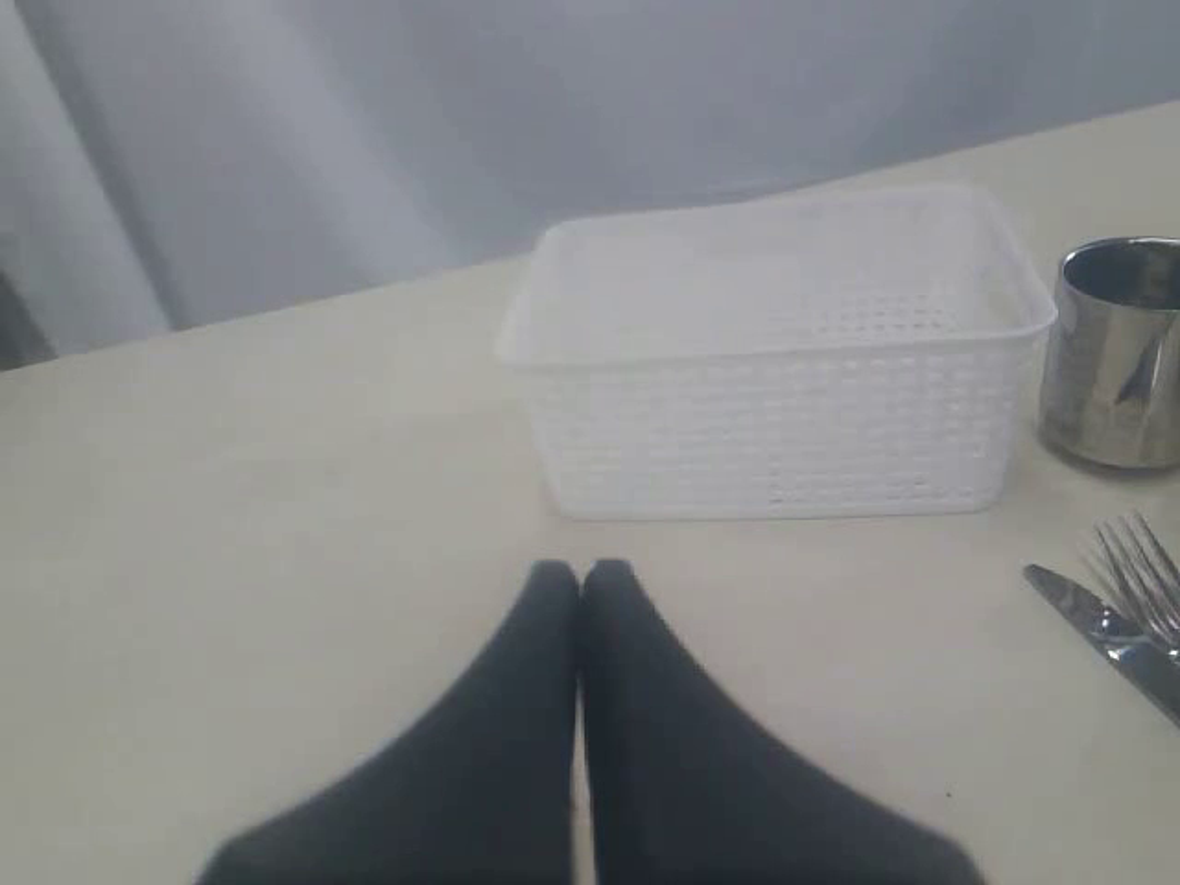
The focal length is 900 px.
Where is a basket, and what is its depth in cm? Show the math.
Position in the image: (797, 354)
Edges: (514, 368), (1033, 343)
Apparent size = √((1033 − 514)² + (368 − 343)²) = 520 px
True size ≈ 19.1 cm
Distance = focal length × true size ÷ apparent size = 900 × 19.1 ÷ 520 = 33.1 cm
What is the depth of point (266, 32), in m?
0.695
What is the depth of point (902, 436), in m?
0.358
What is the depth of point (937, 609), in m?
0.343
